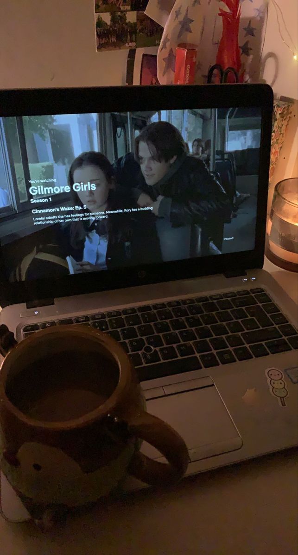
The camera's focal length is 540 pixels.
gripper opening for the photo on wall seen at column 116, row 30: 0.056 m.
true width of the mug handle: 0.041 m.
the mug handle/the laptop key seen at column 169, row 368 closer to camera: The mug handle.
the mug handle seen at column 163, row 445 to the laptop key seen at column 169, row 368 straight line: 0.170 m.
